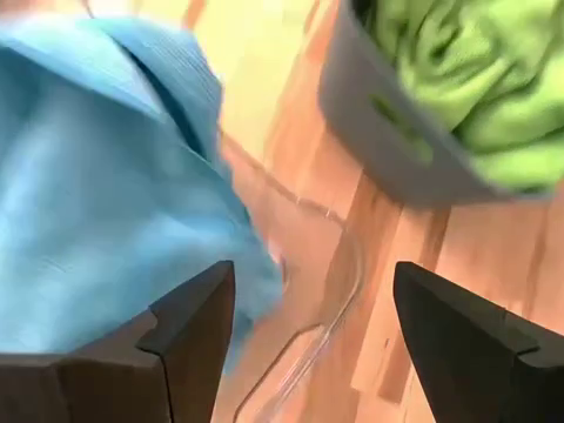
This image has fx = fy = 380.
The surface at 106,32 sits 14.3 cm from the camera.
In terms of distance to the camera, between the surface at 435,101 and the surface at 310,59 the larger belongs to the surface at 310,59.
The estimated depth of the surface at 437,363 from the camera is 8.2 cm.
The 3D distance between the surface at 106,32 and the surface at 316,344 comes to 24.2 cm.
